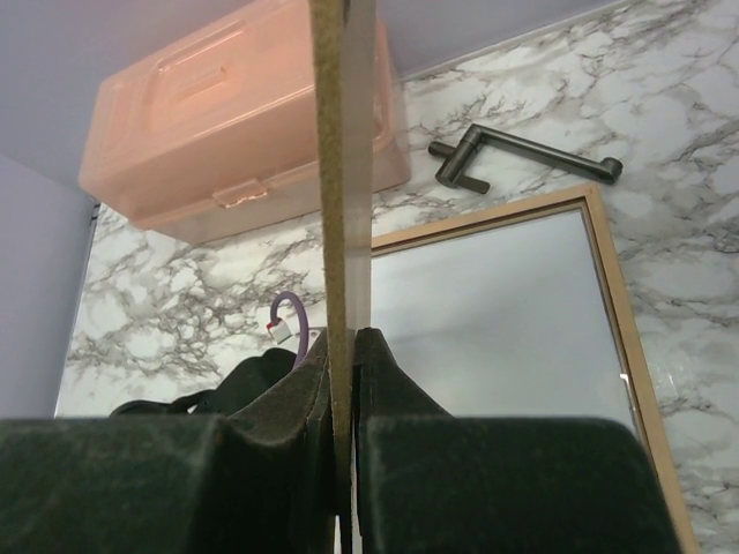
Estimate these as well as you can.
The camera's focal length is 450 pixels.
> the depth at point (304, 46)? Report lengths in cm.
I'd estimate 48.7 centimetres.
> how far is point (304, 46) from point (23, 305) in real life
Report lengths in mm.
approx 722 millimetres
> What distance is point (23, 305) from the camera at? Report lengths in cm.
Approximately 82.1 centimetres.
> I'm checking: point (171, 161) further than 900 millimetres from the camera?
no
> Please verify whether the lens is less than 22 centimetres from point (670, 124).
no
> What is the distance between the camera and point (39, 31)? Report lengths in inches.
23.9 inches from the camera.
